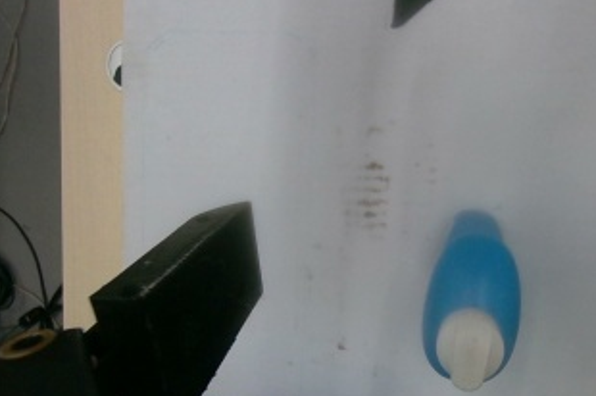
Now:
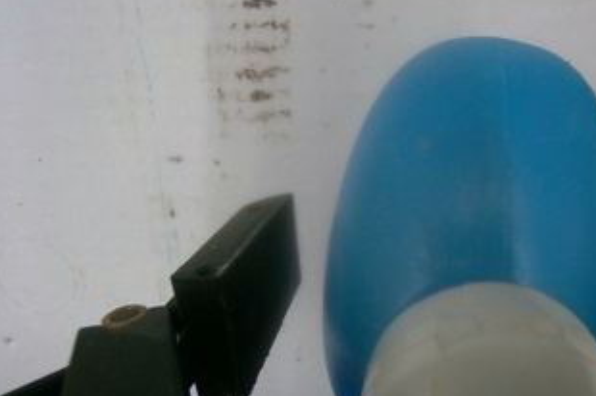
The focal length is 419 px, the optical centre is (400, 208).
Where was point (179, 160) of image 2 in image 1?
[319, 248]
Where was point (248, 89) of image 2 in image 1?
[363, 210]
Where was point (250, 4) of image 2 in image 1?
[369, 167]
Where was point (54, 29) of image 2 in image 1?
[264, 175]
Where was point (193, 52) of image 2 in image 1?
[335, 190]
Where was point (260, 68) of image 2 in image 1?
[371, 200]
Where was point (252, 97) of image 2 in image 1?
[365, 215]
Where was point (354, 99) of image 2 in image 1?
[422, 219]
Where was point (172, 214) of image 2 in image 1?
[310, 277]
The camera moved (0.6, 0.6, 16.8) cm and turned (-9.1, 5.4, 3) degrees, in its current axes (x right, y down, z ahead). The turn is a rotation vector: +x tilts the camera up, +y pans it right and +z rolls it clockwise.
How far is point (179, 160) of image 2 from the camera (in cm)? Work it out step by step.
Same point in image 1: (319, 248)
Lens distortion: small
With the camera's turn undone = (319, 248) rotated by (9.1, -5.4, -3) degrees = (278, 187)
Disparity in x = 278 - 179 = 99 px
Pixels from centre = 278 - 400 = -122 px
Depth = (focal length * move right - pixels from centre * move ahead) / disparity = (419 * 0.6 - (-122) * 16.8) / 99 = (251.4 - (-2049.6)) / 99 = 2301 / 99 = 23.2 cm
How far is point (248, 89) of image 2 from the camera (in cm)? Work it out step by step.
Same point in image 1: (363, 210)
Lens distortion: small
With the camera's turn undone = (363, 210) rotated by (9.1, -5.4, -3) degrees = (320, 146)
Disparity in x = 320 - 248 = 72 px
Pixels from centre = 320 - 400 = -80 px
Depth = (focal length * move right - pixels from centre * move ahead) / disparity = (419 * 0.6 - (-80) * 16.8) / 72 = (251.4 - (-1344)) / 72 = 1595.4 / 72 = 22.2 cm
